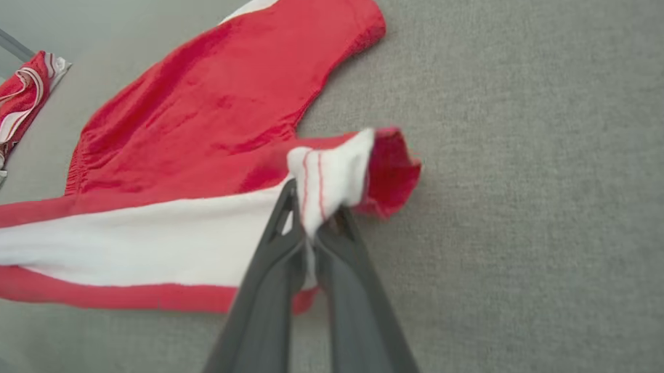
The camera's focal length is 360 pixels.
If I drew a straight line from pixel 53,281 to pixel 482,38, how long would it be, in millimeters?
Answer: 292
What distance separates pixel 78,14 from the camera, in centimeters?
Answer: 92
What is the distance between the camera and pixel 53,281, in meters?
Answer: 0.19
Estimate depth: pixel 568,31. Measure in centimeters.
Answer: 20
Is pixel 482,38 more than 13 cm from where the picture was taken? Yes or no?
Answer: yes
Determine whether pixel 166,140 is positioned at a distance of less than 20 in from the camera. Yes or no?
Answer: yes
